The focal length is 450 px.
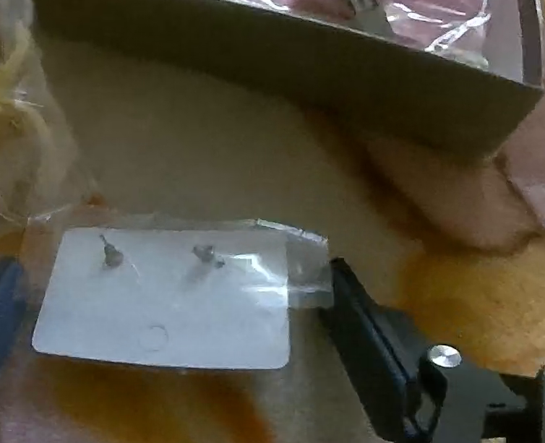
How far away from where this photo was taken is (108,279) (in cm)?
10.6

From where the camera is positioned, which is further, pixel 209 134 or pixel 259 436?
pixel 209 134

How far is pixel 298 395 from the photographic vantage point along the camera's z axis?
4.35 inches

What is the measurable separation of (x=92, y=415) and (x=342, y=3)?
151 mm

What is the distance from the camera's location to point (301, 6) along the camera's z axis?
6.12 inches

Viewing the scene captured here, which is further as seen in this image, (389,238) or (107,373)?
(389,238)

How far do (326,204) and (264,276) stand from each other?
3.5 centimetres

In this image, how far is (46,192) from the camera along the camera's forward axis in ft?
0.386

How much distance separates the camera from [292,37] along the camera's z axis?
0.115 metres

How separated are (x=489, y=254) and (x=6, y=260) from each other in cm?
13.9

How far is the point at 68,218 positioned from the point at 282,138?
2.78 inches

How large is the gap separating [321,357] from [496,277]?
0.201ft

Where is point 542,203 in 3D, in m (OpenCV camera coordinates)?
(0.098, -0.002, 0.139)

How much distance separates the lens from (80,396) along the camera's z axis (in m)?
0.103

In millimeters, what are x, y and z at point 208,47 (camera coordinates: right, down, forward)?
(-19, -54, 129)

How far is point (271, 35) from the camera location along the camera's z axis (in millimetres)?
116

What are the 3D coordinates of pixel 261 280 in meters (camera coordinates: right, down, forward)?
(-0.002, 0.014, 0.108)

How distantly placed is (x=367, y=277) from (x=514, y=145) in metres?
0.078

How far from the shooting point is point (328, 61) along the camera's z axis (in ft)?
0.391

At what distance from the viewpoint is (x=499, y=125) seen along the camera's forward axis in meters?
0.120
